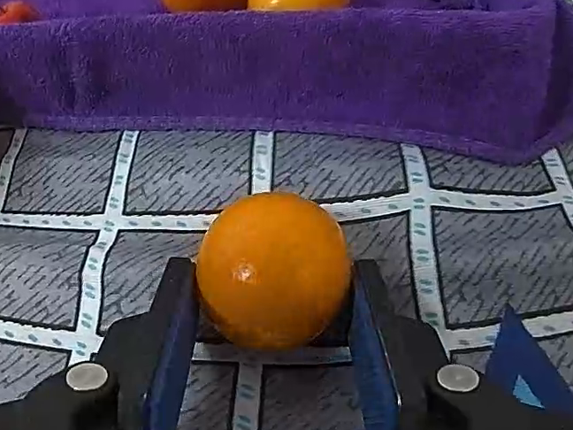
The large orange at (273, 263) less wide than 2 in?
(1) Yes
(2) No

(1)

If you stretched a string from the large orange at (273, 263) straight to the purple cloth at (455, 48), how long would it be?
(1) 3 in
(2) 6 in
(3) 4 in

(1)

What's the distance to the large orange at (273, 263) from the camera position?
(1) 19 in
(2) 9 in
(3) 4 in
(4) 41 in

(3)

